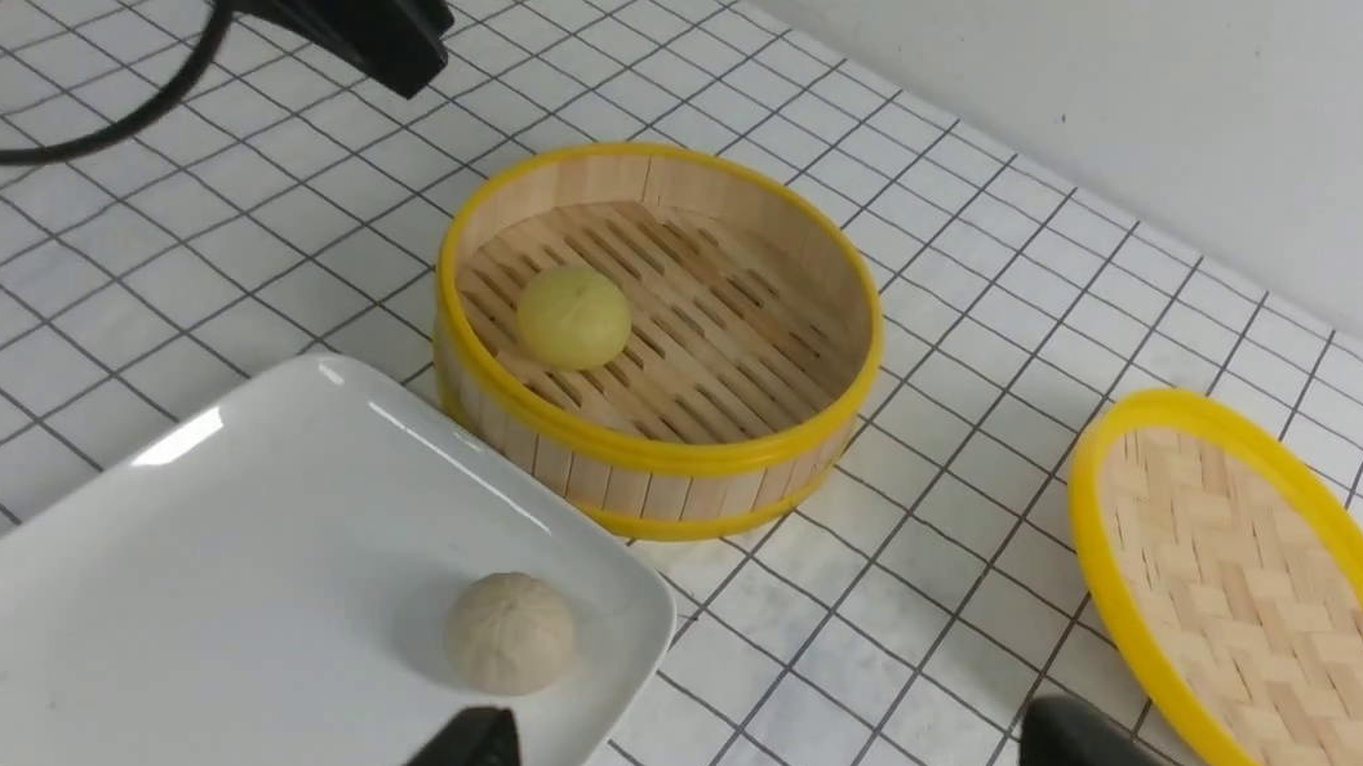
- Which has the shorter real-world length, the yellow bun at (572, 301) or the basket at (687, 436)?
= yellow bun
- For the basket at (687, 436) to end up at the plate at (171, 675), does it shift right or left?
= left
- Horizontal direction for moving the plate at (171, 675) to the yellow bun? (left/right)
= right
